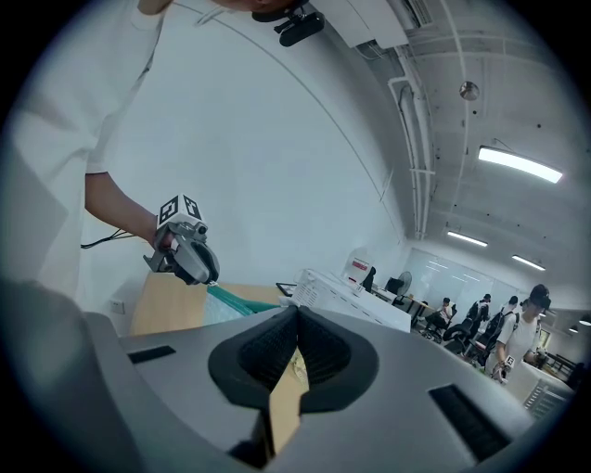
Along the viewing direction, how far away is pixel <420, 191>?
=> Around 1996 millimeters.
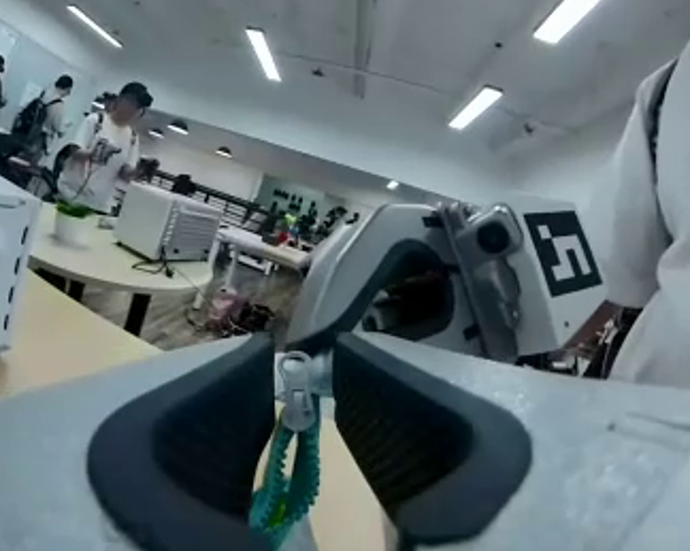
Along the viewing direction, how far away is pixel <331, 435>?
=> Around 614 millimeters.
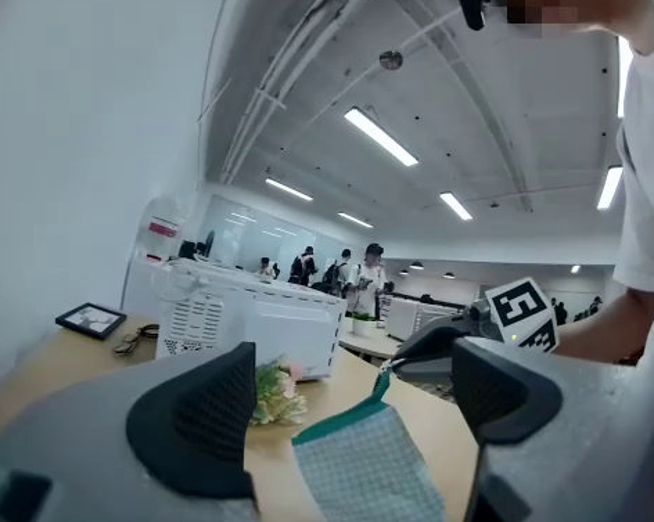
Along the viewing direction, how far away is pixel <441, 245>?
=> Around 4976 millimeters.
